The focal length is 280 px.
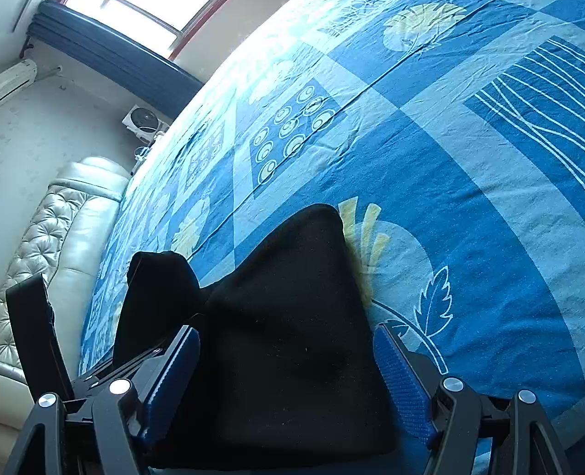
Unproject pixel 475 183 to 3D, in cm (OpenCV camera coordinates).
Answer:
(11.1, -3.5, 14.2)

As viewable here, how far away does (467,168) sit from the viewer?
0.493 ft

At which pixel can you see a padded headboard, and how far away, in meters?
[54, 242], 1.150 meters

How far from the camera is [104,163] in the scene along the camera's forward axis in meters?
1.688

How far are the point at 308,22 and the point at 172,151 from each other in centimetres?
66.0

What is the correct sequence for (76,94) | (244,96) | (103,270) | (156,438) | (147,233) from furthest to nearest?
(76,94) → (103,270) → (147,233) → (244,96) → (156,438)

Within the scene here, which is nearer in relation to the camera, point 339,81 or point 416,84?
point 416,84

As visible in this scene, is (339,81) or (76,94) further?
(76,94)

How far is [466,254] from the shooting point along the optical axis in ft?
0.431

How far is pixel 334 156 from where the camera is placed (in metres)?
0.251

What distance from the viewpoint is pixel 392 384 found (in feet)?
0.291

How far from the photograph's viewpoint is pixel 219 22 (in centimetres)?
221.6

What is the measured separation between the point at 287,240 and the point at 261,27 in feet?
4.664

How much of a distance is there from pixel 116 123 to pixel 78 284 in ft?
6.817

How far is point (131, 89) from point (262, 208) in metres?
3.081

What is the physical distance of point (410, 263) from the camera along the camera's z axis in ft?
0.513

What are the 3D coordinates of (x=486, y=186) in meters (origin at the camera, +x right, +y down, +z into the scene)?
(0.115, -0.032, 0.136)

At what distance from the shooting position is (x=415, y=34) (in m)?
0.246
